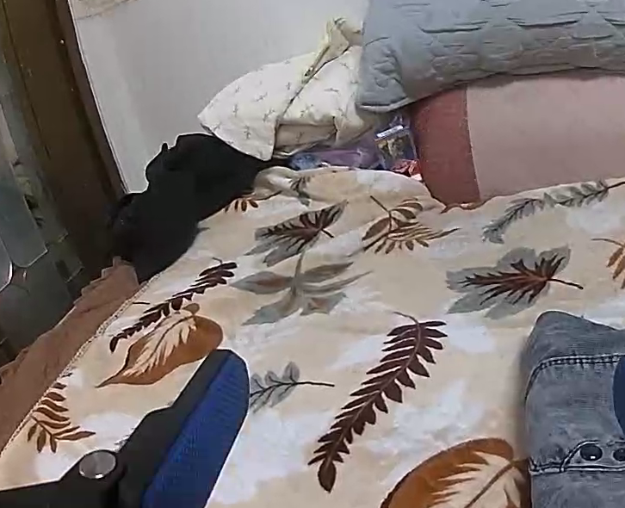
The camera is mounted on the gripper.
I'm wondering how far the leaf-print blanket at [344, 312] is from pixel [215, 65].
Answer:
2.8 feet
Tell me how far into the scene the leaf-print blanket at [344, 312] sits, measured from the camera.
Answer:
2.0 feet
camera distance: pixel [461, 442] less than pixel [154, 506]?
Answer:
nope
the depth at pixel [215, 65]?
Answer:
4.0 feet
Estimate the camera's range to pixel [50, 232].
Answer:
3.9 feet
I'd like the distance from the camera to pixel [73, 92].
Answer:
4.1 feet
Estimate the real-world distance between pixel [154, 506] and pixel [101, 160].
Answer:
4.6 feet
